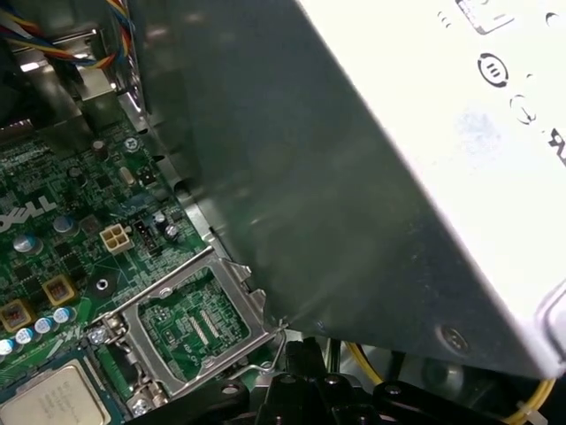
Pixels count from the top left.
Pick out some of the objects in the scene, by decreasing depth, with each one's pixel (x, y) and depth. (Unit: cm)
- green motherboard: [81, 235]; 16.3 cm
- metal cpu socket bracket: [123, 324]; 15.7 cm
- yellow cable: [360, 359]; 15.6 cm
- multicolored wire bundle: [31, 36]; 13.0 cm
- yellow cable: [545, 388]; 12.5 cm

